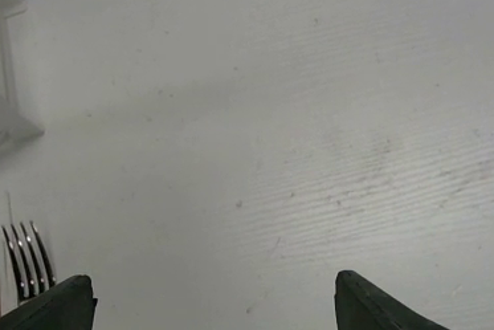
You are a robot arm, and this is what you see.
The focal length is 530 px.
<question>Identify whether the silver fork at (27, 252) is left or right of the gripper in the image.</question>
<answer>Left.</answer>
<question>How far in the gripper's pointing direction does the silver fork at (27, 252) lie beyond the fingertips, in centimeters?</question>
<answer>11.5 centimeters.</answer>
